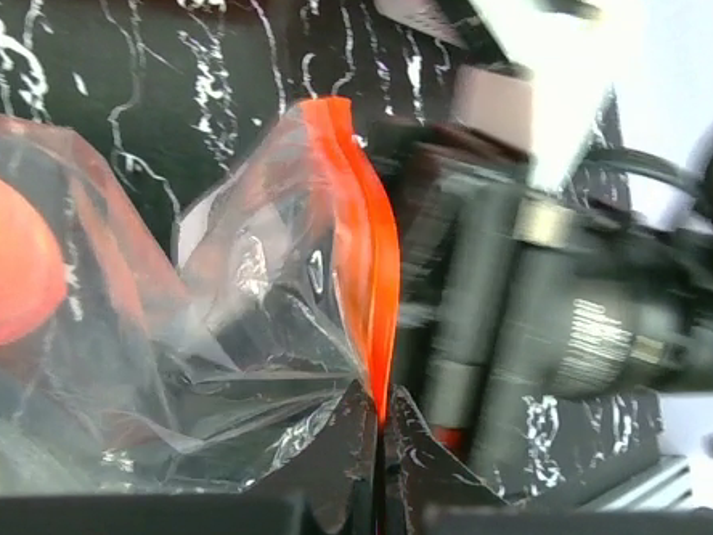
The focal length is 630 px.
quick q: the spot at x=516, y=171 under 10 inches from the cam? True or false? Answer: true
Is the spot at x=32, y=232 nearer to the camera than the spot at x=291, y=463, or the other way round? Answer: the spot at x=291, y=463
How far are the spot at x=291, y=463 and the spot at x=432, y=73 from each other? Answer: about 18.5 inches
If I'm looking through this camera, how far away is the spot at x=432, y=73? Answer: about 20.5 inches
